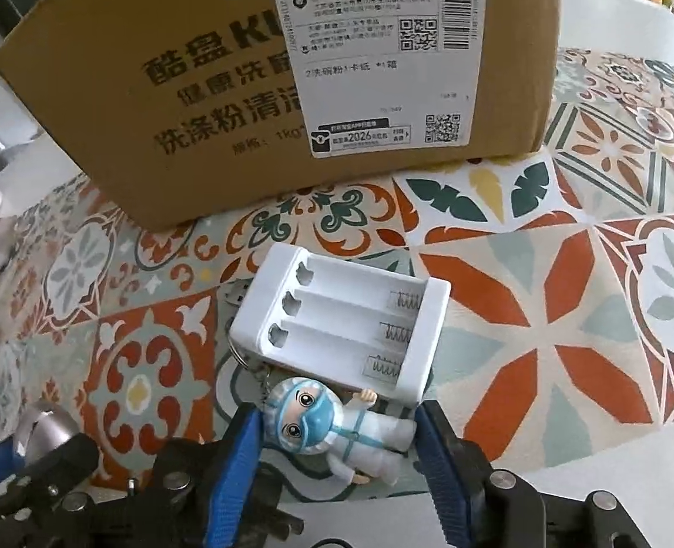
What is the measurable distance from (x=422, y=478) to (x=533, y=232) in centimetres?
11.5

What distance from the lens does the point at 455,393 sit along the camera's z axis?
0.122 m

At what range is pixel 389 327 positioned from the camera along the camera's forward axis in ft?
0.428

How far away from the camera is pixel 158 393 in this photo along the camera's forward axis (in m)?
0.152

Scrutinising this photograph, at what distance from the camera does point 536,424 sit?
4.25 inches

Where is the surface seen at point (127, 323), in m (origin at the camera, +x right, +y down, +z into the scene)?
(-0.118, 0.025, 0.179)

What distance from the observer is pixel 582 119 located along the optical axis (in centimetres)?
17.8

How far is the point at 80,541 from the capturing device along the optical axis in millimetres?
45

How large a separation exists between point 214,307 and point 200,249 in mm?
41

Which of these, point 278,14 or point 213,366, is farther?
point 213,366

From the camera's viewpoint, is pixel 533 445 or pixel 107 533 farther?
pixel 533 445

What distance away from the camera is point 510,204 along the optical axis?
15.7cm

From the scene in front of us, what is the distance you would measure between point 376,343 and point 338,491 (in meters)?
0.057

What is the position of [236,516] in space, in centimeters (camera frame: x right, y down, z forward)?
(-2.6, 6.1, 7.5)

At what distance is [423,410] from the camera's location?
4.11 inches

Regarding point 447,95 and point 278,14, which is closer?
point 278,14

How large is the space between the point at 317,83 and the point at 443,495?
148mm

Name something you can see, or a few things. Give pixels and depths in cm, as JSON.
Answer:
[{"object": "white battery charger", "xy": [345, 327], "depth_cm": 13.4}]
